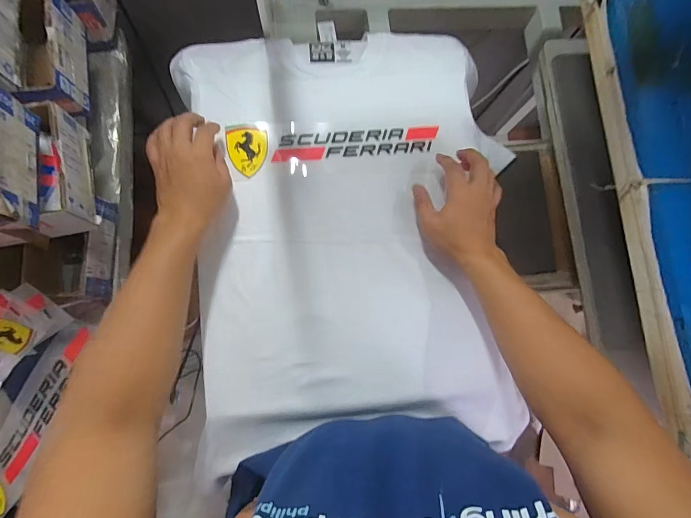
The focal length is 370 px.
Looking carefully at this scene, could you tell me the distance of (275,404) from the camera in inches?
18.68

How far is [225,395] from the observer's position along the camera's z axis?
46.2cm

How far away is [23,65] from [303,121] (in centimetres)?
44.9

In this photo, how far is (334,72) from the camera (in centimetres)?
56.7

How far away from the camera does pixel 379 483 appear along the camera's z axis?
0.277 meters

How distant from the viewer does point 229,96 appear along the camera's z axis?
0.536 m

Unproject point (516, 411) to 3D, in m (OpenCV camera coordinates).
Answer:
(0.235, 0.210, 0.502)

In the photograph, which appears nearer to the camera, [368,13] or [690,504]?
[690,504]

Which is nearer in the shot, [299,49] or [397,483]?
[397,483]

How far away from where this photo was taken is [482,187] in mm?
469

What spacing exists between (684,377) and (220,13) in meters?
0.991

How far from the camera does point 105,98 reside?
66.7 cm

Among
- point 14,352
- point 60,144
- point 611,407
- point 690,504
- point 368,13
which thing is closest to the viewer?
point 690,504

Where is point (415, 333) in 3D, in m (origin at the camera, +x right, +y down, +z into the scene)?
(0.097, 0.102, 0.504)

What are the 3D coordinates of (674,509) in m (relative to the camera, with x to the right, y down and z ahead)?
(0.211, 0.160, 0.234)

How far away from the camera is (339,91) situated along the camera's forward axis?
559 mm

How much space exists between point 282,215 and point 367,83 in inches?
9.80

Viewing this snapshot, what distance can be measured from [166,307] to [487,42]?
1.109m

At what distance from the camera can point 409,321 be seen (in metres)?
0.507

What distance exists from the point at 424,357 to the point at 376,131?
33.2 centimetres

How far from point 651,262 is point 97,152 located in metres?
0.853

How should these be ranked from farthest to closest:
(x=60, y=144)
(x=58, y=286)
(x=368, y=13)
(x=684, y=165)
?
(x=368, y=13), (x=58, y=286), (x=60, y=144), (x=684, y=165)

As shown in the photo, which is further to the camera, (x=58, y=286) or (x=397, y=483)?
(x=58, y=286)
